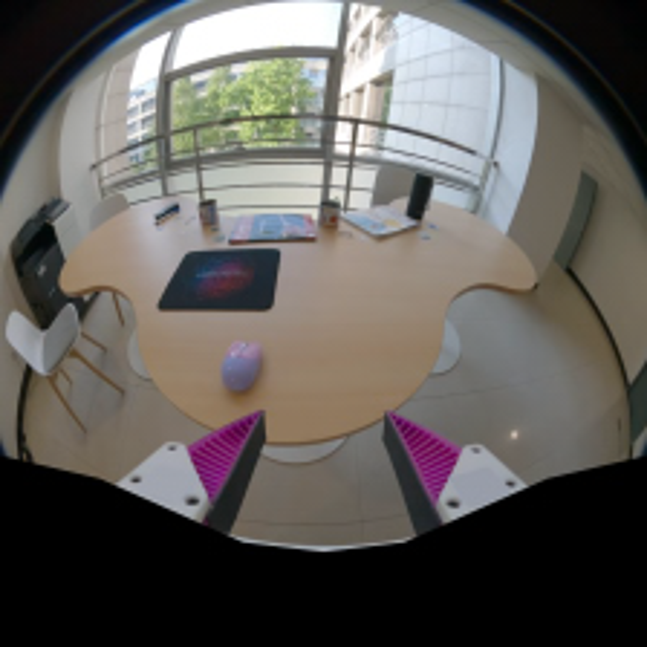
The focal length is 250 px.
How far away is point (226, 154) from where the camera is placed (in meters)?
1.677

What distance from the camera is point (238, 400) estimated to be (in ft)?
1.293

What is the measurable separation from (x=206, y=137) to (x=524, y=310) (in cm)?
322.2

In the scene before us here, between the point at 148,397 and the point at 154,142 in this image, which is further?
the point at 154,142

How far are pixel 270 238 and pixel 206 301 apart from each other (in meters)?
0.311

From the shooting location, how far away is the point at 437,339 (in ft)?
1.723

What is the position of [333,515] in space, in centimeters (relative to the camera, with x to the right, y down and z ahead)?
(3.8, 77.1, 78.8)

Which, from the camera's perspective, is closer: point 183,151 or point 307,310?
point 307,310

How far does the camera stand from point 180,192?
6.088 ft

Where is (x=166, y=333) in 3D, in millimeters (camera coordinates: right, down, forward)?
(-342, 24, 470)

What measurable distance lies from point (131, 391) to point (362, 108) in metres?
2.518

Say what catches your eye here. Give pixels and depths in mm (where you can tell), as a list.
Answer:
- dark mouse mat (223, 278): 602 mm
- chair (44, 342)
- pale wooden table (348, 304): 573 mm
- small light purple mouse (244, 365): 401 mm
- laptop (278, 226): 800 mm
- railing (290, 131): 1596 mm

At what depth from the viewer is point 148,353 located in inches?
16.86

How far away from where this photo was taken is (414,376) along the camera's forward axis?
0.454 meters

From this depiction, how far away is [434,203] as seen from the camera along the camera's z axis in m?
1.219

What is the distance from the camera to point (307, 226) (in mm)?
812

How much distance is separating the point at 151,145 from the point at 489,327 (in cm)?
329.5
